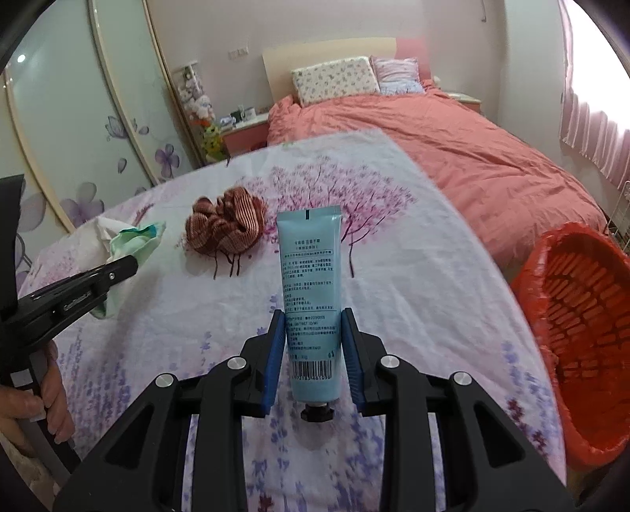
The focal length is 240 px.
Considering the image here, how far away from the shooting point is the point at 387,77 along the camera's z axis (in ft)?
5.13

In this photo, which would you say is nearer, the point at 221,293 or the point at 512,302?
the point at 512,302

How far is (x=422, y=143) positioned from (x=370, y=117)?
0.42 m

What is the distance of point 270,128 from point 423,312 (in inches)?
60.36

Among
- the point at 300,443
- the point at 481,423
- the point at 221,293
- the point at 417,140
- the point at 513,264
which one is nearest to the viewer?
the point at 481,423

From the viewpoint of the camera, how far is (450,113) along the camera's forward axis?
3.878 feet

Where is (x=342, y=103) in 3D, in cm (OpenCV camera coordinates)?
(19.7, -111.0, 151.9)

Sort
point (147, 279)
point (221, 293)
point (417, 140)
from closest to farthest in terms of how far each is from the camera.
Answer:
1. point (221, 293)
2. point (147, 279)
3. point (417, 140)

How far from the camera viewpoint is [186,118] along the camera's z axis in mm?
1731

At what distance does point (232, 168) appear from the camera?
367 mm

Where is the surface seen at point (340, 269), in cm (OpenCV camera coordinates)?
(1.3, 0.7, 12.0)

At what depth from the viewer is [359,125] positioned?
1160mm

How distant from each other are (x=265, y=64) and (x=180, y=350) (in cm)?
220.0

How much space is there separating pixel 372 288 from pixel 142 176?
67.97 inches

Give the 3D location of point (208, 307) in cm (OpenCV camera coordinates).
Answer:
(-8.6, 4.2, 17.9)

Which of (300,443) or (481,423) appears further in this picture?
(300,443)

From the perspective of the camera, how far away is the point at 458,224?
190 millimetres

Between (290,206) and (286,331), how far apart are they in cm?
16.6

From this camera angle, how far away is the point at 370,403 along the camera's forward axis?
0.203 feet

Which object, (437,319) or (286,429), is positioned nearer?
(286,429)

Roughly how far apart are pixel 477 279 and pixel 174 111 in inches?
95.27

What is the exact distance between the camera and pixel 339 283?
119 mm

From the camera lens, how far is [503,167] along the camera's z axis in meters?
0.70
